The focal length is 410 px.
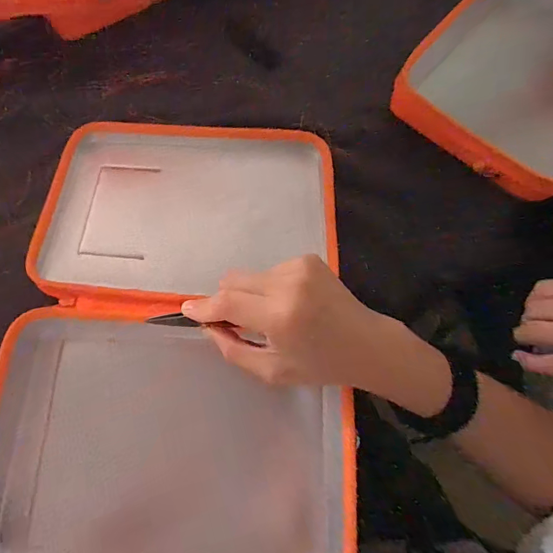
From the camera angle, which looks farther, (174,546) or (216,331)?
(174,546)

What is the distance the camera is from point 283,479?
0.413m

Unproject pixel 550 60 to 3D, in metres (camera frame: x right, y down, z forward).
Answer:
(0.322, -0.265, 0.518)

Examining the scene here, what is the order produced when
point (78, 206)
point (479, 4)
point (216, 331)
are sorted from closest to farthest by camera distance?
point (216, 331) → point (78, 206) → point (479, 4)

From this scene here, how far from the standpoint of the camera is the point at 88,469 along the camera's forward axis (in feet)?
1.151

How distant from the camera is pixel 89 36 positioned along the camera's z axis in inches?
16.36

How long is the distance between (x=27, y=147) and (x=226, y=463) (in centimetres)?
40.8

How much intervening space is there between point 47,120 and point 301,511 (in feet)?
1.610

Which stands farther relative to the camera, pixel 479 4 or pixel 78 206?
pixel 479 4

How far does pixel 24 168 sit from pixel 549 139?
624 millimetres

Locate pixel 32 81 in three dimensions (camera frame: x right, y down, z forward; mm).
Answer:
(-289, -229, 414)

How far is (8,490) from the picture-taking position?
1.012ft

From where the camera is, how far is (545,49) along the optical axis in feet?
1.700

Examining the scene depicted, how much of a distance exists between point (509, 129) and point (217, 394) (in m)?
0.508

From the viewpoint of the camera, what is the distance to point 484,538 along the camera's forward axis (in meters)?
0.336

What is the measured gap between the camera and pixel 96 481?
354mm

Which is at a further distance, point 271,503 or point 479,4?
point 479,4

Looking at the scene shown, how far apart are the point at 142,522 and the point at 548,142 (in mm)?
593

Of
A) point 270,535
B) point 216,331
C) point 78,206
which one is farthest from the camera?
point 270,535

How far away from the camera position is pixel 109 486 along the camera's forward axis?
1.181 feet

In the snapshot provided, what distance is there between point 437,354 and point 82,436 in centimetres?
29.8

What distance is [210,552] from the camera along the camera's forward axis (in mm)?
381

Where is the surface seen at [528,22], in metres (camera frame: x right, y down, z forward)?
(0.303, -0.317, 0.521)
